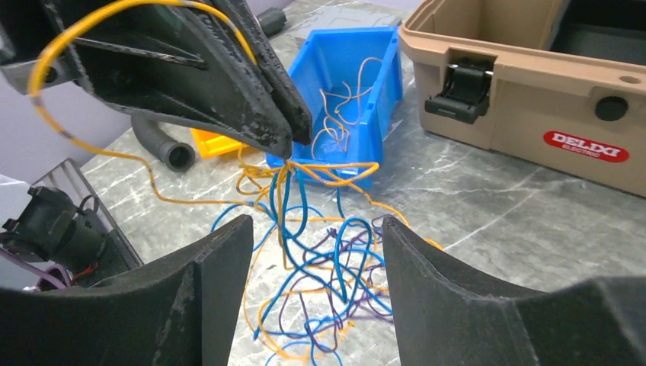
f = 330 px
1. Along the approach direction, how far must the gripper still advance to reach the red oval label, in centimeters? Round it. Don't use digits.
Seventeen centimetres
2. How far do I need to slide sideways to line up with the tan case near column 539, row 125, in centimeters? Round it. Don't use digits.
Right by twenty-four centimetres
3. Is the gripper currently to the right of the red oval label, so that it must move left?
No
